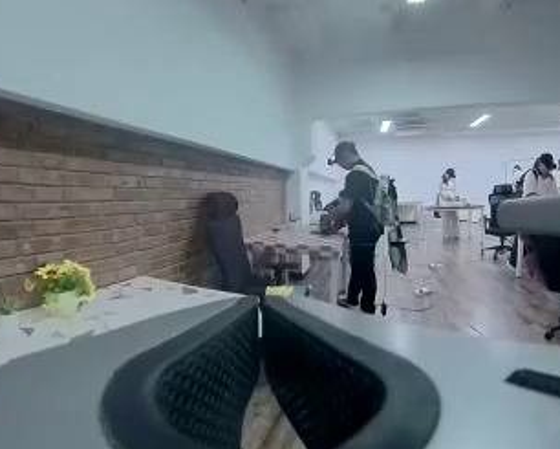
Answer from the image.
Query: Along the viewing direction, how far away is point (196, 229)?
Result: about 1.67 metres
Query: Tell which is farther away: point (266, 153) or the table at (105, 312).
Result: point (266, 153)
Query: Point (204, 154) is how far from the camera?
Result: about 1.69 metres
Query: Compute the norm of the vector from point (438, 107) to the table at (105, 312).
Result: about 3.63 metres
Query: Need to know the nearer one: point (438, 107) or point (266, 76).
Result: point (266, 76)
Query: Depth reading at point (97, 92)?
Result: about 0.76 metres
